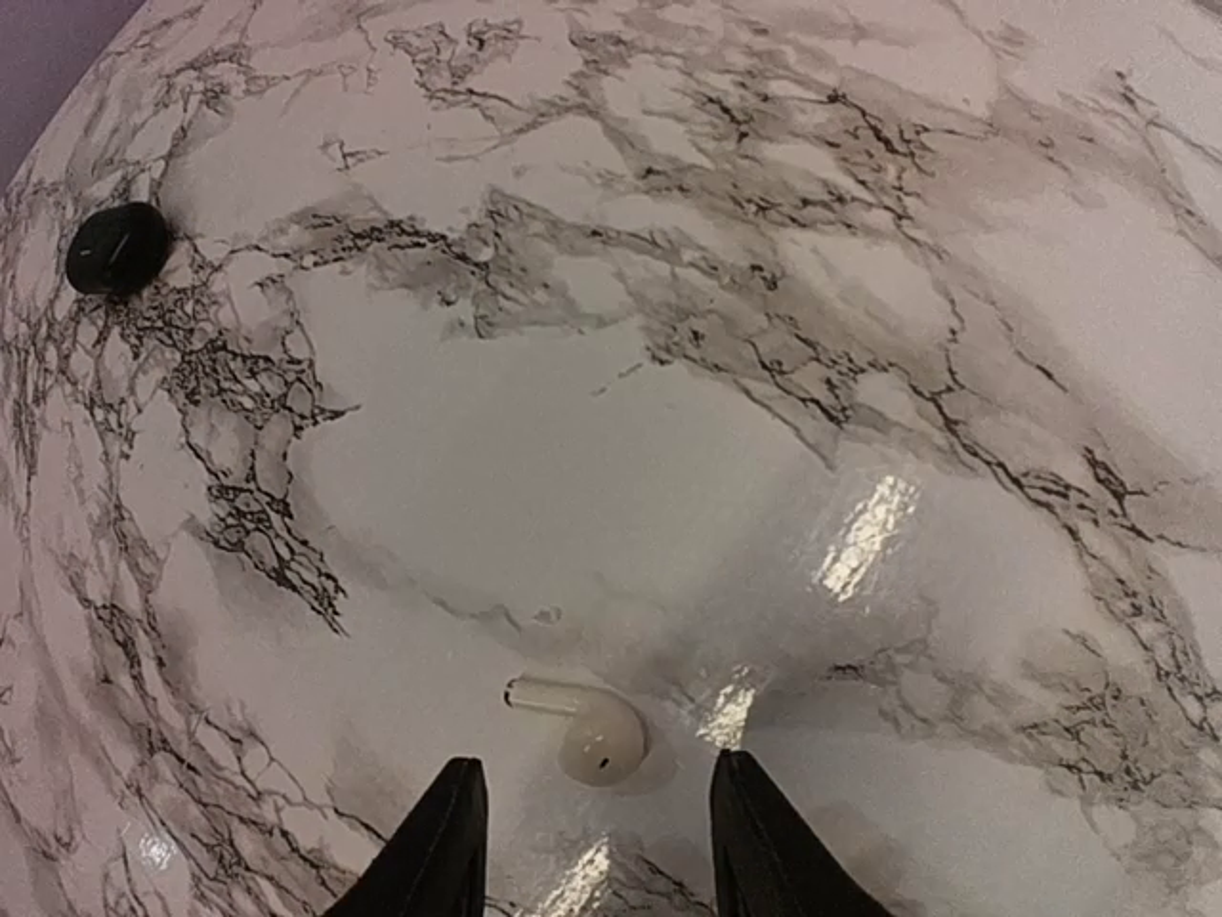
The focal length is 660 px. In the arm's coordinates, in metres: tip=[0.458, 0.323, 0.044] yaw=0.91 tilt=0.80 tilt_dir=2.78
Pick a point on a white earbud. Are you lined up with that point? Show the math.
White earbud: pixel (604, 746)
Spot straight below the gripper: (645, 757)
Error right in the picture ≈ -0.009 m
Error up in the picture ≈ 0.002 m
Picture right, in the arm's axes = (cos(yaw), sin(yaw)) = (cos(0.91), sin(0.91)) = (0.614, 0.790)
Picture up, in the arm's axes = (-sin(yaw), cos(yaw)) = (-0.790, 0.614)
Move = error right × picture right + error up × picture up = -0.009 × (0.614, 0.790) + 0.002 × (-0.790, 0.614) = (-0.007, -0.006) m
Target = tip + move = (0.458, 0.323) + (-0.007, -0.006) = (0.451, 0.317) m
Distance to move = √((-0.007)² + (-0.006)²) = 0.009 m
Lined up (within 0.02 m)? 0.009 < 0.02, so yes
